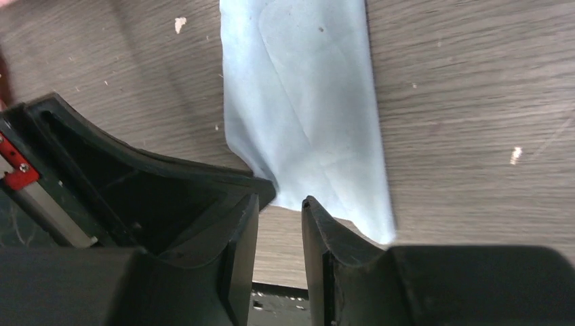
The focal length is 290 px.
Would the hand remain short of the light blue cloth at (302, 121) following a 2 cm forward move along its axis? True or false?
True
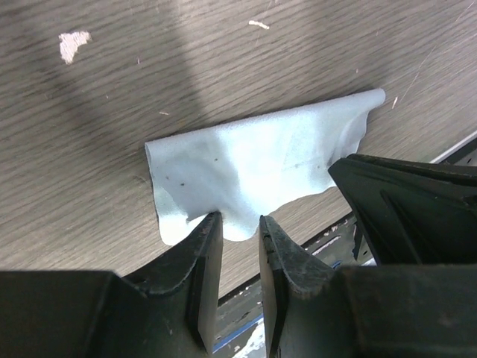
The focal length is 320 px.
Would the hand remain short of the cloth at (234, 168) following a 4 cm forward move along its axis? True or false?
False
